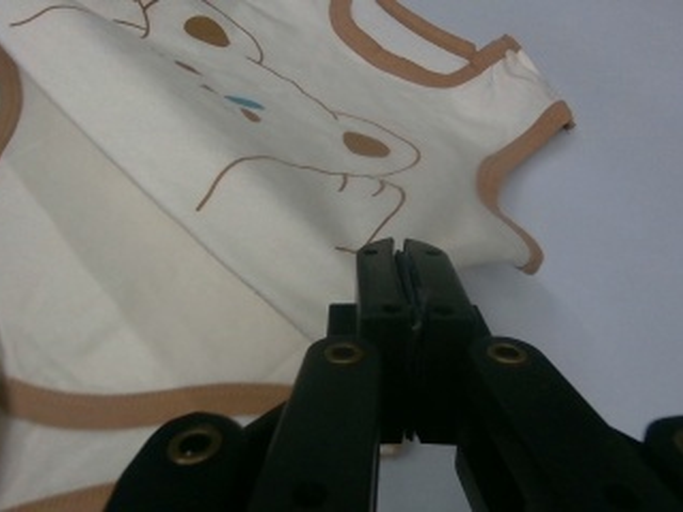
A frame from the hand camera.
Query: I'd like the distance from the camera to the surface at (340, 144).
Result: The surface at (340, 144) appears at a camera distance of 222 millimetres.
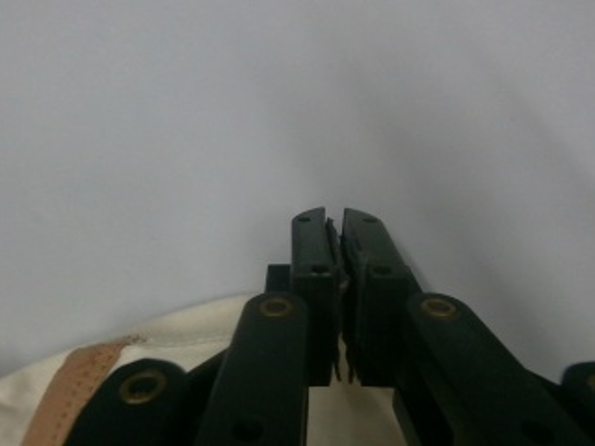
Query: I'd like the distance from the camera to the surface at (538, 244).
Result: The surface at (538, 244) appears at a camera distance of 113 millimetres.
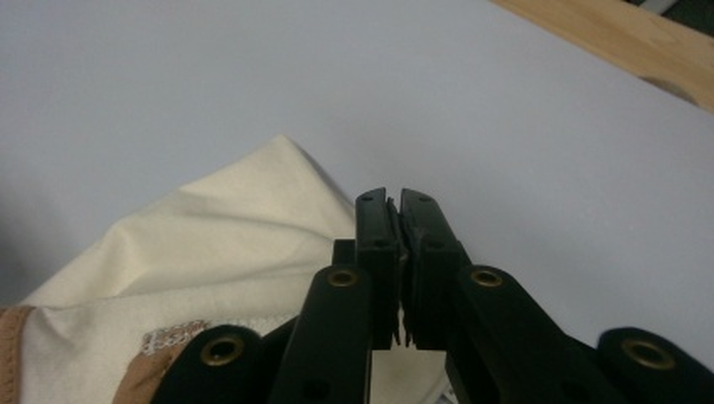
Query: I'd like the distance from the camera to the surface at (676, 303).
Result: The surface at (676, 303) appears at a camera distance of 146 millimetres.
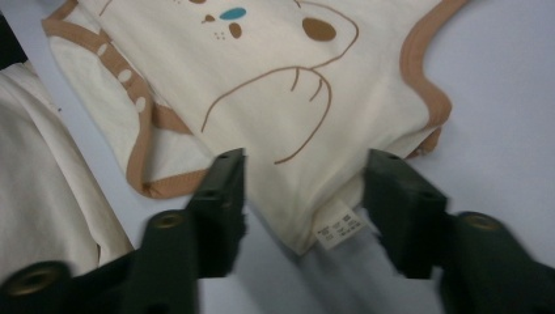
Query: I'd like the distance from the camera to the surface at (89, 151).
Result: The surface at (89, 151) appears at a camera distance of 158 millimetres.
